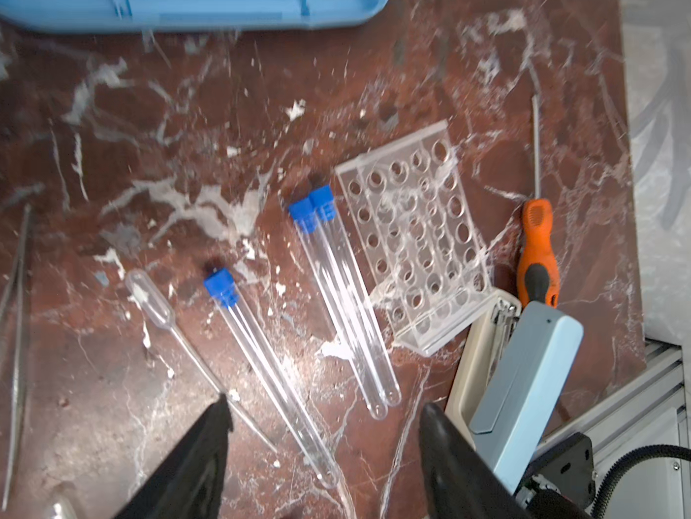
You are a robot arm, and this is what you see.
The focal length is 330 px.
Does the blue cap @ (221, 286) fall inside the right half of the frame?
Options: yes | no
no
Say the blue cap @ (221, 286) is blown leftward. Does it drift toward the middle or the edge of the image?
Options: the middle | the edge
the edge
